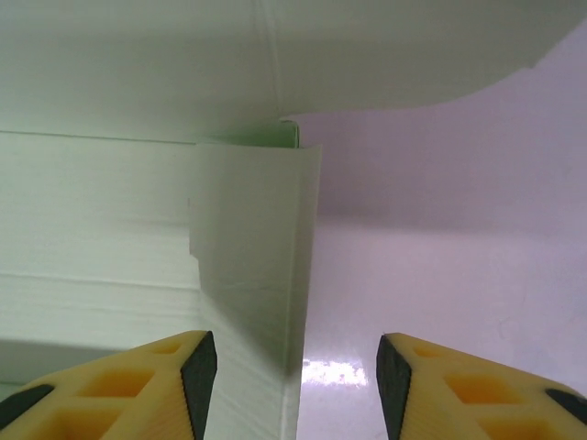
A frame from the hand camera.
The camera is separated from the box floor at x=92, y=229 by 133 mm.
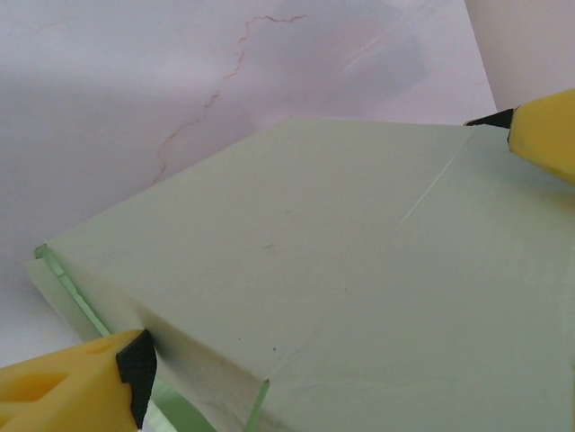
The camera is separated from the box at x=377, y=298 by 81 mm.
